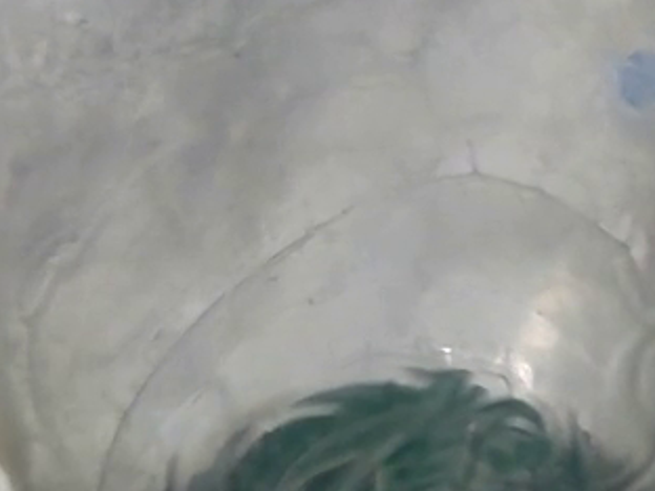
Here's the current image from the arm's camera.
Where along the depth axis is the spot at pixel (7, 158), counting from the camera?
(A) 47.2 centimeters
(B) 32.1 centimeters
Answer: B
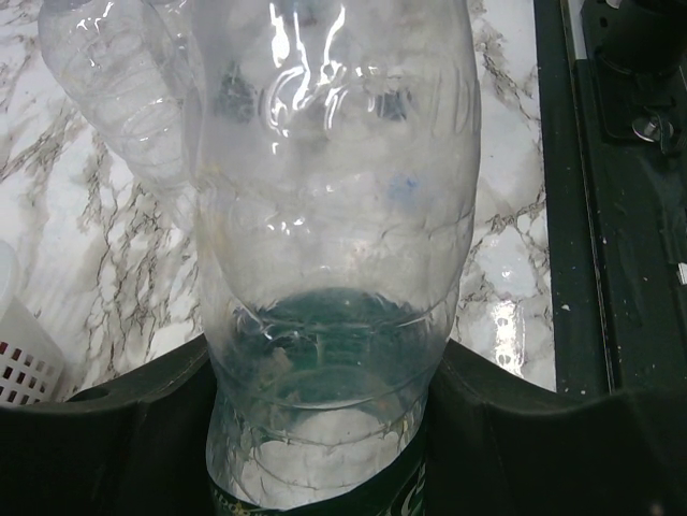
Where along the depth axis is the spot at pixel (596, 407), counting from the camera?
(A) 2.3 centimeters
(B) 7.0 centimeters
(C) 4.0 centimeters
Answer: C
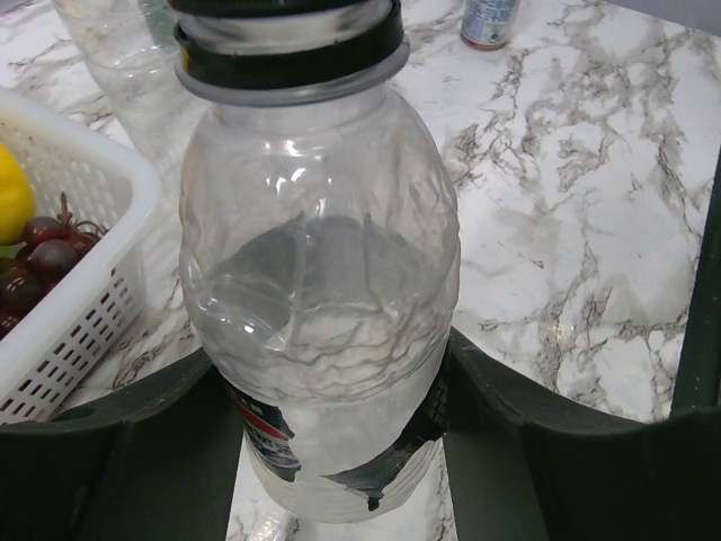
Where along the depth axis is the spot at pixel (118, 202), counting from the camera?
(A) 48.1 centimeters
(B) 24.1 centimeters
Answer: B
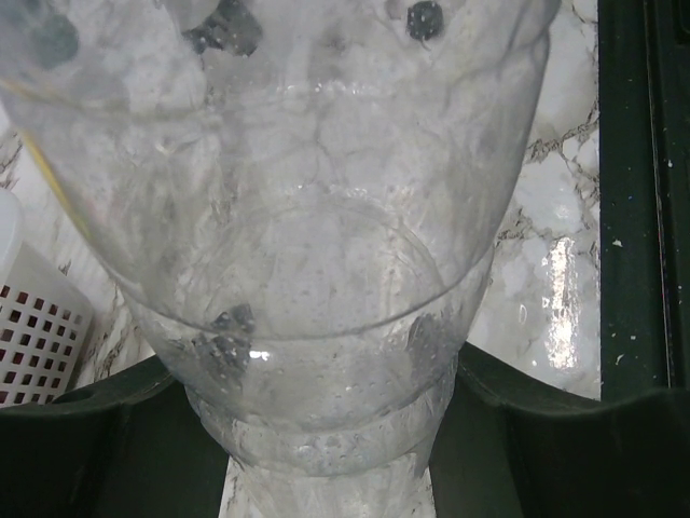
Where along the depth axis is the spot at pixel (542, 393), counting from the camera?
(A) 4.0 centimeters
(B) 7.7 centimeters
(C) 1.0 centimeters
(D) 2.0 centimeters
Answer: B
